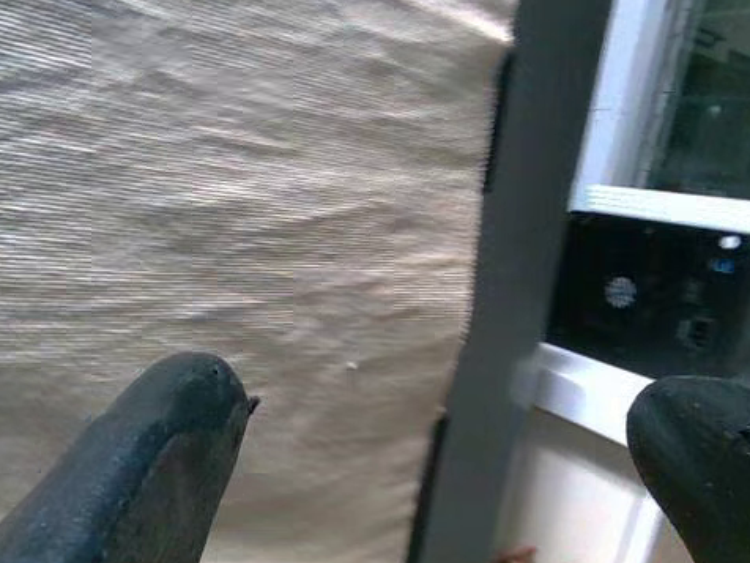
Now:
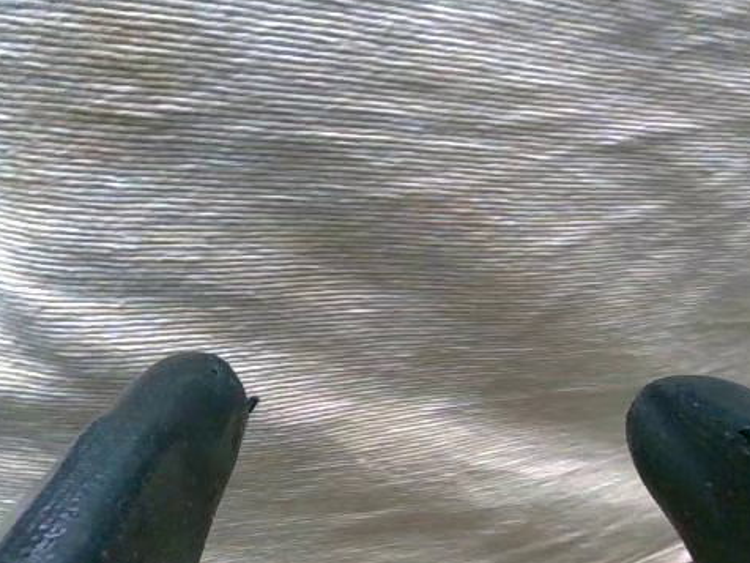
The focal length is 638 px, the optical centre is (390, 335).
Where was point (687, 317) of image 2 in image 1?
[302, 439]
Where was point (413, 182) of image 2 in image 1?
[8, 355]
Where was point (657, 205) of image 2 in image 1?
[242, 357]
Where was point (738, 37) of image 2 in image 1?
[278, 242]
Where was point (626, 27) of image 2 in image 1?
[178, 242]
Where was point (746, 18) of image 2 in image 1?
[281, 231]
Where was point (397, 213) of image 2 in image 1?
out of view
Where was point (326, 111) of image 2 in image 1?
out of view
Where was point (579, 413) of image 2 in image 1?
[215, 523]
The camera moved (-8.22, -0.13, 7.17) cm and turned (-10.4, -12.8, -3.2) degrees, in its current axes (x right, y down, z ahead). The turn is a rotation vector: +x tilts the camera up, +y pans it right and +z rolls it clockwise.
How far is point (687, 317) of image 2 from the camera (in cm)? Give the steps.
Match in image 1: (302, 439)
Lens distortion: small
With the camera's turn undone = (302, 439) rotated by (10.4, 12.8, 3.2) degrees = (443, 321)
Parallax in x = 443 - 687 = -244 px
Pixels from centre = 443 - 390 = 53 px
Depth = (focal length × move right - pixels from centre × move ahead) / parallax = (638 × (-8.22) - 53 × 7.17) / (-244) = (-5244.36 - 380.01) / (-244) = -5624.37 / (-244) = 23.1 cm
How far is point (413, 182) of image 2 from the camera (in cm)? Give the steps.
Match in image 1: (8, 355)
Lens distortion: small
With the camera's turn undone = (8, 355) rotated by (10.4, 12.8, 3.2) degrees = (181, 226)
Parallax in x = 181 - 413 = -232 px
Pixels from centre = 181 - 390 = -209 px
Depth = (focal length × move right - pixels from centre × move ahead) / parallax = (638 × (-8.22) - (-209) × 7.17) / (-232) = (-5244.36 - (-1498.53)) / (-232) = -3745.83 / (-232) = 16.1 cm
